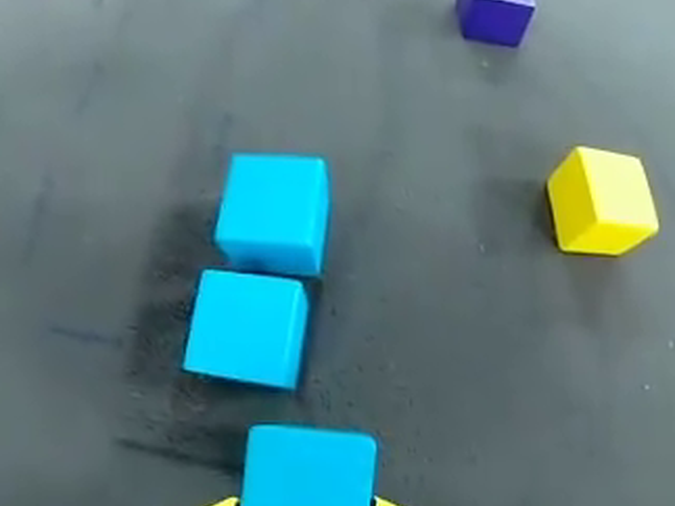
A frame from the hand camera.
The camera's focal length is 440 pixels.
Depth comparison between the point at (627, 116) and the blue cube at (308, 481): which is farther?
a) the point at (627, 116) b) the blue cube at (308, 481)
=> a
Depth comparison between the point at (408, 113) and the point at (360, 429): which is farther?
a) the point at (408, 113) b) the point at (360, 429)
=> a
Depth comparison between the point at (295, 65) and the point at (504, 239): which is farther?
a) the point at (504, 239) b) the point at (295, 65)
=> b
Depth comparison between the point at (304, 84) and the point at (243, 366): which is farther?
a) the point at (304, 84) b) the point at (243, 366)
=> a
